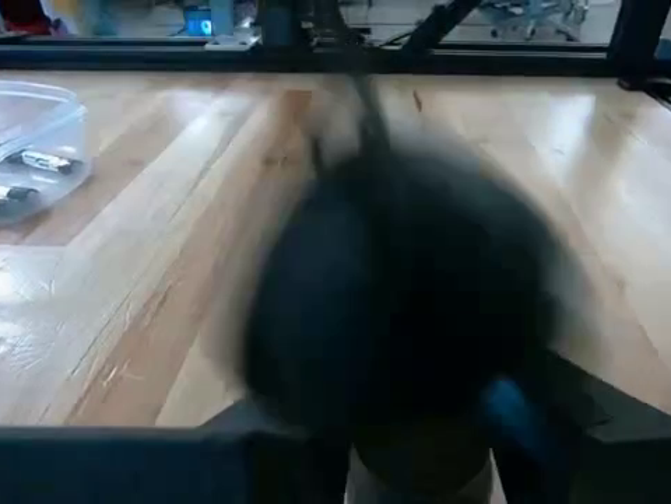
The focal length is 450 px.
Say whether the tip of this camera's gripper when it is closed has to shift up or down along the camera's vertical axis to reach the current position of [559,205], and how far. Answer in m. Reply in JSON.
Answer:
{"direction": "up", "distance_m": 0.047}

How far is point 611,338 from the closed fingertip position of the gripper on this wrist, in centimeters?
11.4

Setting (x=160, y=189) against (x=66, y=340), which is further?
(x=160, y=189)

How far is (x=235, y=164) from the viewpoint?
1.006 feet

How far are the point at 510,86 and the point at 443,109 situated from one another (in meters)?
0.09

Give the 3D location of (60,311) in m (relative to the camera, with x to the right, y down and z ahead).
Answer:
(-0.118, 0.026, 0.203)

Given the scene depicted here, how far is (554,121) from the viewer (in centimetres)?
34.9

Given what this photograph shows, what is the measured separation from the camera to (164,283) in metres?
0.21

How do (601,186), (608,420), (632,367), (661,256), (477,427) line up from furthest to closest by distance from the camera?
(601,186), (661,256), (632,367), (477,427), (608,420)

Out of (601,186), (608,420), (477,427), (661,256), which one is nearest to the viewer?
(608,420)

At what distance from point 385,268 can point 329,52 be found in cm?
48.7

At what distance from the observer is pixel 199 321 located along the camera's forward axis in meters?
0.19

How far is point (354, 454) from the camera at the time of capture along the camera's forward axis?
83mm

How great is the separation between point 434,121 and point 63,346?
0.974 ft

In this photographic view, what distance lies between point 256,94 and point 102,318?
0.945 ft

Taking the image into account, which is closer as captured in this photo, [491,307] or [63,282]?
[491,307]

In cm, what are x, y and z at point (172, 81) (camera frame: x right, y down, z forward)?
(-15.8, -16.6, 45.5)

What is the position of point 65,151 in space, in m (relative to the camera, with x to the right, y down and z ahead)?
(-0.181, -0.067, 0.318)

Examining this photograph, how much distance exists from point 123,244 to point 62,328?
0.189ft

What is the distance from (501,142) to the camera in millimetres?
323

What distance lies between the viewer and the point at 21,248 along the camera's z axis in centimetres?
24.3

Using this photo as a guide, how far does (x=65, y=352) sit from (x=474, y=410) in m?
0.17

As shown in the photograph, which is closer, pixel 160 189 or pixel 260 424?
pixel 260 424

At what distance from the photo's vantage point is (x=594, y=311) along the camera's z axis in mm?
186

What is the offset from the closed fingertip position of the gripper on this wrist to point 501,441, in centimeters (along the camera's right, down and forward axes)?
(1.2, 1.5, -2.7)

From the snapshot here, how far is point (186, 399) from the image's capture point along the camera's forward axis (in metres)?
0.16

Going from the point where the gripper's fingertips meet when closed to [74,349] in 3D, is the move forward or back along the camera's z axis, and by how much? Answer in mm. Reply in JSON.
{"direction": "forward", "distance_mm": 77}
